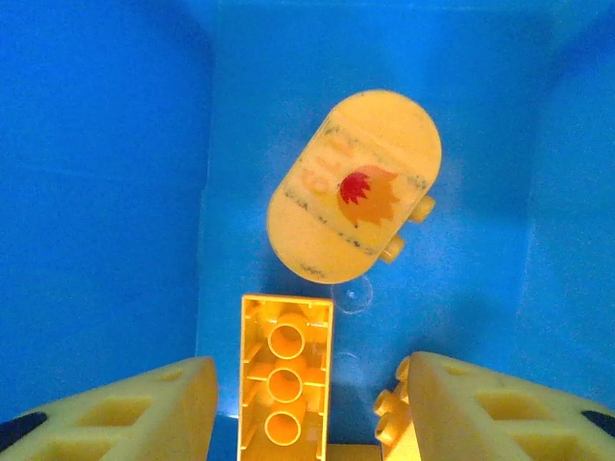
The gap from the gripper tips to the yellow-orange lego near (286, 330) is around 1.7 inches.
